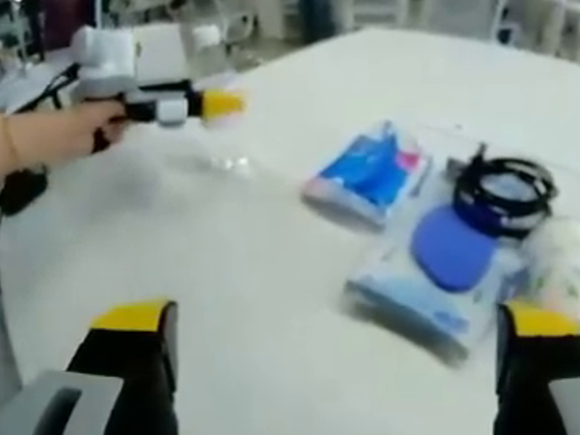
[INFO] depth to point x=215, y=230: 34.6 centimetres
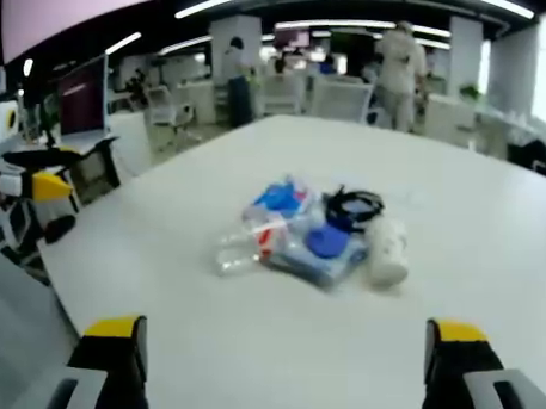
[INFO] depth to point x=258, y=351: 25.2 centimetres
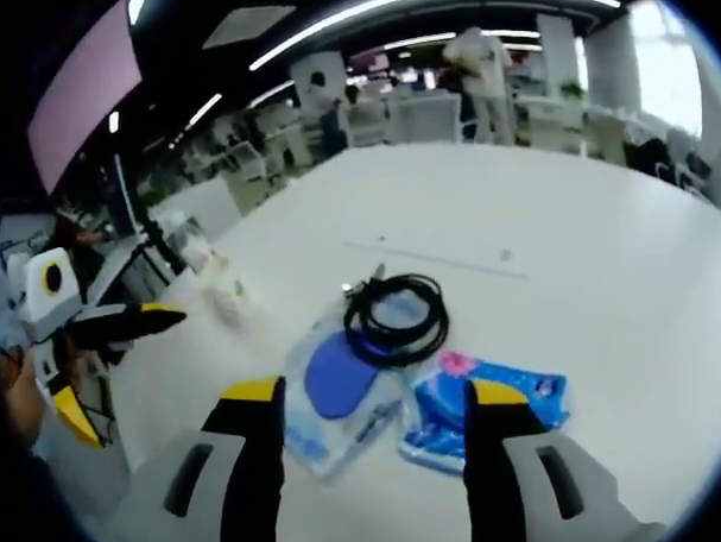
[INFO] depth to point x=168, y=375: 30.2 centimetres
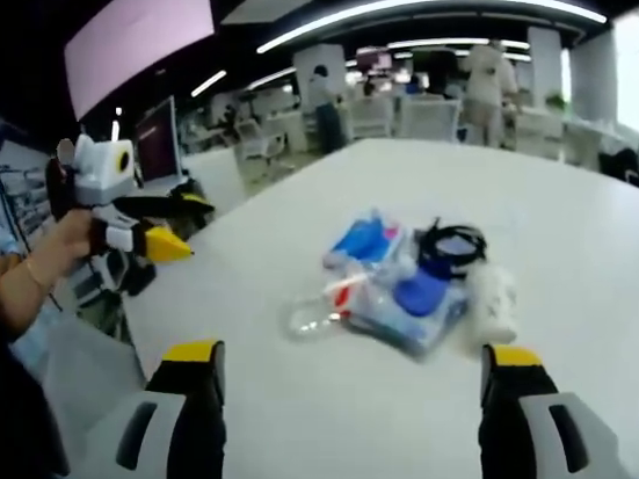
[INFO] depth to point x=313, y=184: 72.2 centimetres
